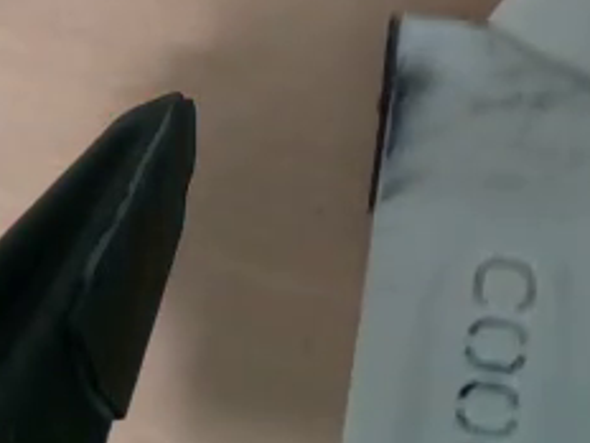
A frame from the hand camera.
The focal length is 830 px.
Measured from the camera, the knife at (517, 319) is 11.2 centimetres away.
The range from the camera to pixel (397, 164) is 11.7 centimetres.
Measured from the camera, pixel (138, 182) is 11.0 centimetres away.
A straight line from pixel (306, 309) to the knife at (517, 319) would be 3.7 centimetres long.
Comparing pixel (13, 161) with pixel (514, 100), the nearer to the camera is pixel (514, 100).
The camera sees pixel (512, 299) at a depth of 11.2 centimetres.
Relative to the camera, pixel (176, 227) sits at a depth of 12.9 centimetres.
Measured point to point, pixel (176, 227) and pixel (397, 164) are 3.5 centimetres apart.
